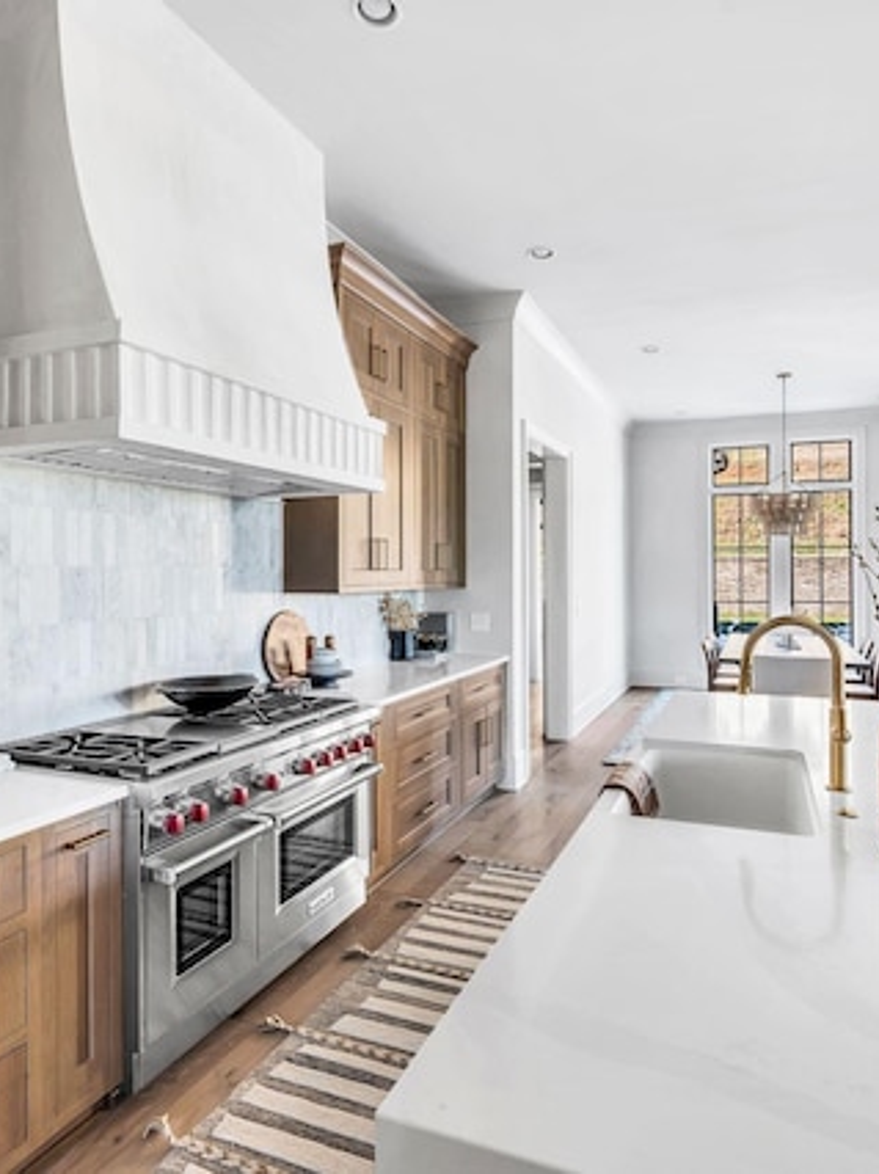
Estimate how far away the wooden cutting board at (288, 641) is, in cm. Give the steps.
Endpoints: (286, 609), (286, 682)
True size ≈ 33.4 cm
Apparent size = 682 - 609 = 73 px
Focal length ≈ 780 px
Distance = focal length × true size / apparent size = 780 × 33.4 / 73 = 356.9 cm
